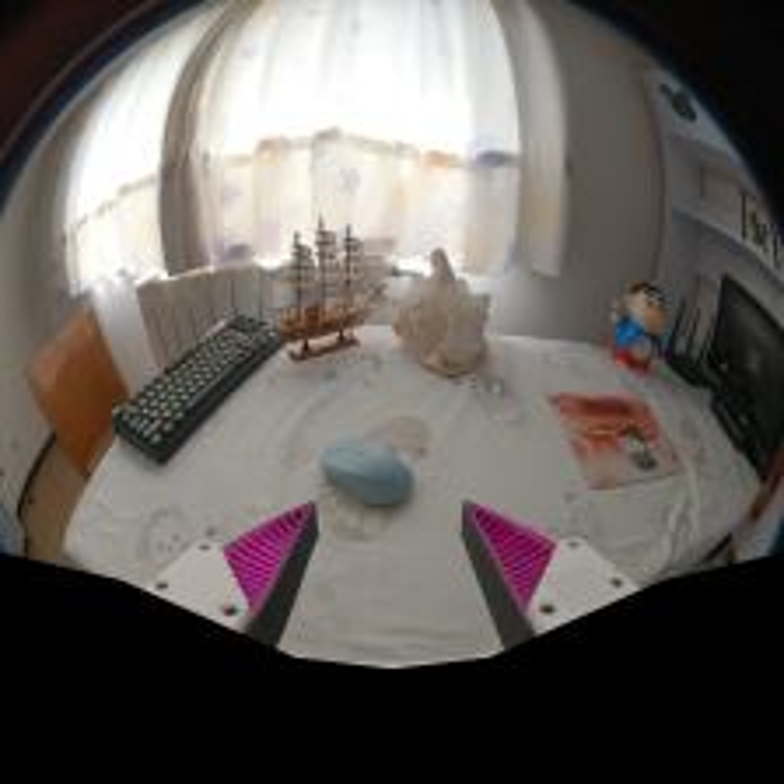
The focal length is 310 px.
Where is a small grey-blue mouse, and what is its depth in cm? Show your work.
Pixel: (372, 470)
Opposite edges: (323, 470), (407, 470)
Span in pixels = 407 - 323 = 84 px
True span: about 8.5 cm
Distance from the camera = focal length * true span / span in pixels = 310 * 8.5 / 84 = 31.4 cm
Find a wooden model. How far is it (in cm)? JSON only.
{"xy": [323, 306], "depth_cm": 49.1}
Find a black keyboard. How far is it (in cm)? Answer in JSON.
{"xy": [169, 411], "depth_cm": 31.9}
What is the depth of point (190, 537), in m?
0.225
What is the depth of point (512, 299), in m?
0.802
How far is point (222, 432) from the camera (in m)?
0.348
